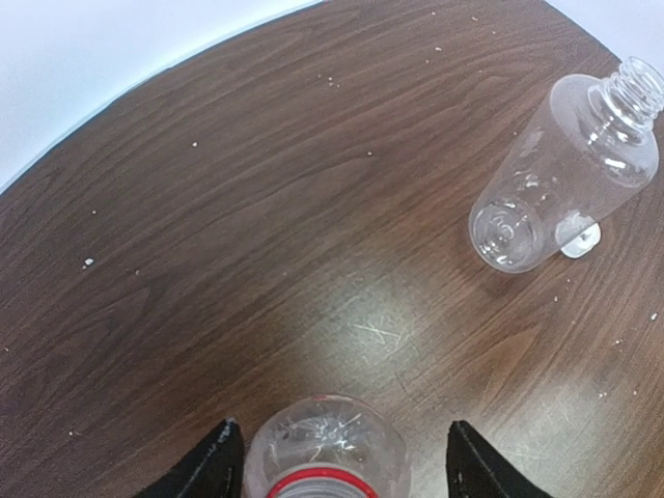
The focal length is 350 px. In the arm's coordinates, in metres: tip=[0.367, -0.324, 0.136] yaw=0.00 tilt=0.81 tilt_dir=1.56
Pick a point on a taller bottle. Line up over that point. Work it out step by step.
Taller bottle: pixel (565, 171)
Where the gripper would land: (342, 415)
Offset right in the picture ≈ 0.105 m
Offset up in the picture ≈ 0.105 m
Picture right, in the arm's axes = (cos(yaw), sin(yaw)) = (cos(0.00), sin(0.00)) = (1.000, 0.000)
Picture up, in the arm's axes = (-sin(yaw), cos(yaw)) = (0.000, 1.000)
Move = offset right * picture right + offset up * picture up = 0.105 * (1.000, 0.000) + 0.105 * (0.000, 1.000) = (0.105, 0.105) m
New position = tip + move = (0.367, -0.324) + (0.105, 0.105) = (0.472, -0.219) m
Length of the move = sqrt(0.105^2 + 0.105^2) = 0.148 m
Lined up before the move (within 0.02 m)? 0.148 >= 0.02, so no
